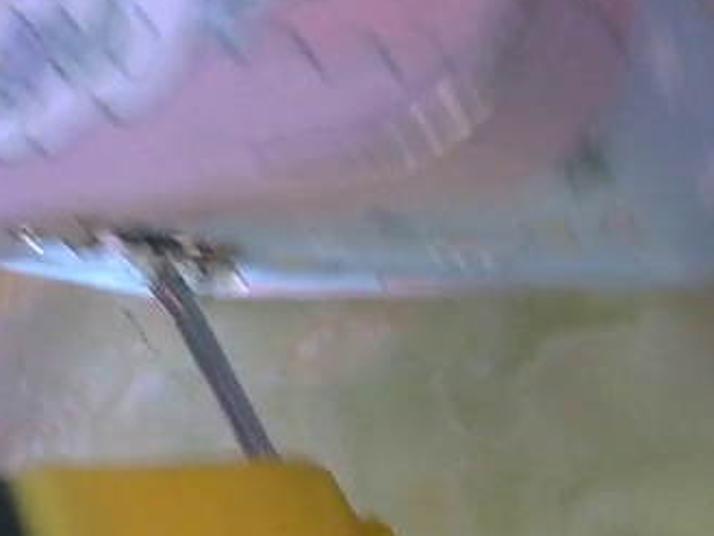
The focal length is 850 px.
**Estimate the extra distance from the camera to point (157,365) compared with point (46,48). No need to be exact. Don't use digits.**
one hundred eight millimetres

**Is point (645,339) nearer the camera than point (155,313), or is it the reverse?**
point (645,339)

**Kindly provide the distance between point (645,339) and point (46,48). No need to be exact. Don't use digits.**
one hundred two millimetres

